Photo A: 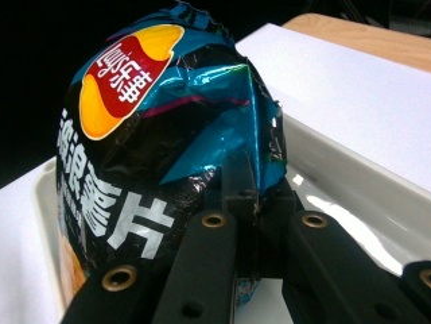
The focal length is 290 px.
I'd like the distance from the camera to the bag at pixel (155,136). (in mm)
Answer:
Around 101 mm.
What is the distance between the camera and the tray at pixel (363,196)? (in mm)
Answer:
Around 193 mm.
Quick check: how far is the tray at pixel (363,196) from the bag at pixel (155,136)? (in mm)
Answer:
Around 154 mm.
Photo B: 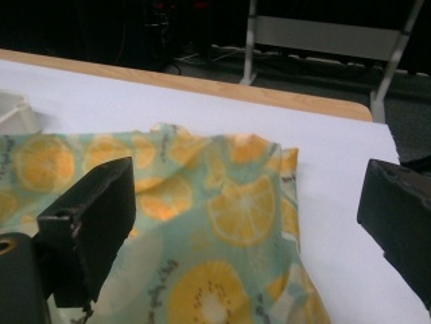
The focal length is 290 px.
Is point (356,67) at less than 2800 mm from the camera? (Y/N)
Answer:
Y.
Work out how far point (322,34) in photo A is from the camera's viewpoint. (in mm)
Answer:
Around 391 mm.
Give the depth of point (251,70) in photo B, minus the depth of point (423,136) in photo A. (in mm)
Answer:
1504 mm.
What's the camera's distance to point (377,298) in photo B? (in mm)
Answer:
Around 215 mm.
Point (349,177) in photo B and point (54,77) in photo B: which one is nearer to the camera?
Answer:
Point (349,177) in photo B.
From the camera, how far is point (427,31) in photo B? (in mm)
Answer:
Around 1616 mm.
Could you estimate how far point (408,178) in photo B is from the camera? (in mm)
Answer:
Around 79 mm.
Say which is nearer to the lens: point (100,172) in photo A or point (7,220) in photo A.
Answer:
Point (100,172) in photo A.
